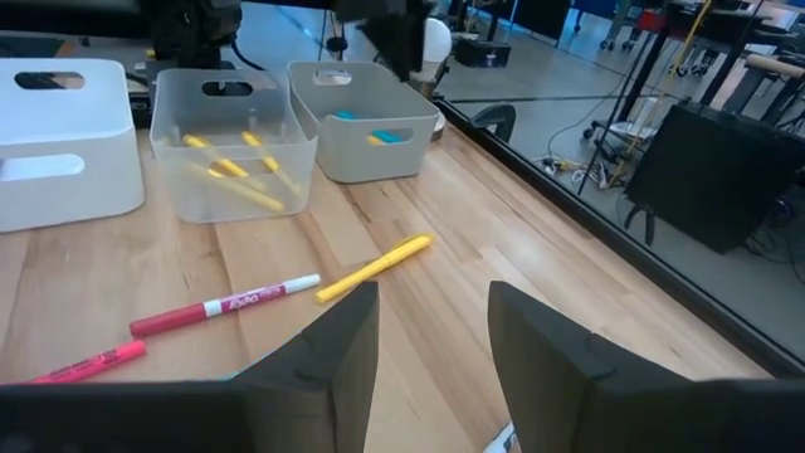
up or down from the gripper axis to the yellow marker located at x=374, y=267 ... Down
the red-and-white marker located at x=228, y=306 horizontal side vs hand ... Left
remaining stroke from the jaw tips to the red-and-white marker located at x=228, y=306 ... 0.164 meters
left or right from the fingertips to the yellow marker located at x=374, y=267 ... Left
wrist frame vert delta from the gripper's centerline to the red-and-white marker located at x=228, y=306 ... Down: 0.102 meters
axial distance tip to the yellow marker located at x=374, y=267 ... 0.226 meters
